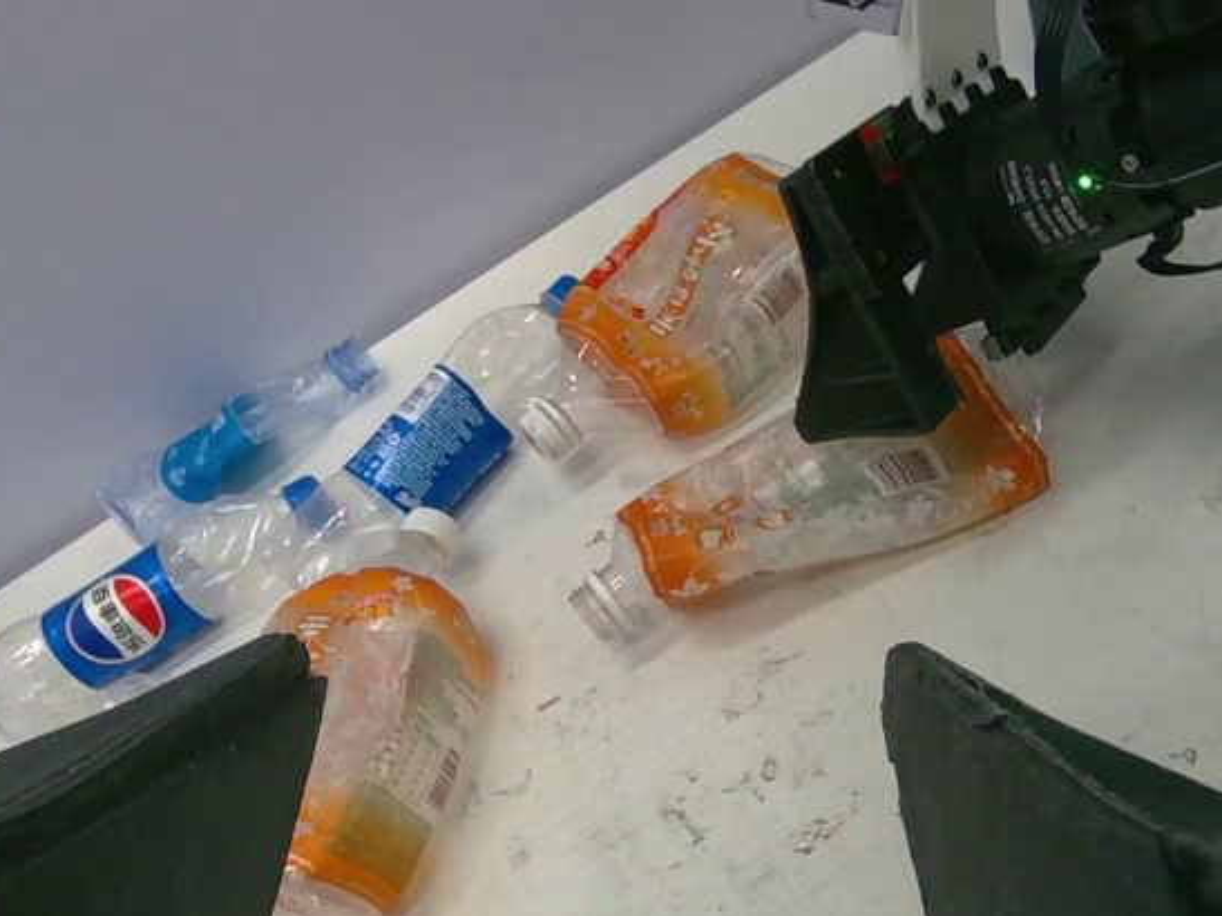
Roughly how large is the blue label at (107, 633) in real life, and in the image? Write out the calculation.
True size ≈ 7.4 cm
Endpoints: (61, 662), (175, 592)
Apparent size = √((175 - 61)² + (662 - 592)²) = 134 px
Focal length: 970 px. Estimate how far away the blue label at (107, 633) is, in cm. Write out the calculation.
Depth = focal length × true size / apparent size = 970 × 7.4 / 134 = 53.6 cm
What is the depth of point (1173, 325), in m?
0.429
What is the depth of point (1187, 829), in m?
0.077
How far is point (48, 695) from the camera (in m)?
0.539
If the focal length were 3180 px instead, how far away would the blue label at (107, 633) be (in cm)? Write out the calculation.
Depth = focal length × true size / apparent size = 3180 × 7.4 / 134 = 175.6 cm
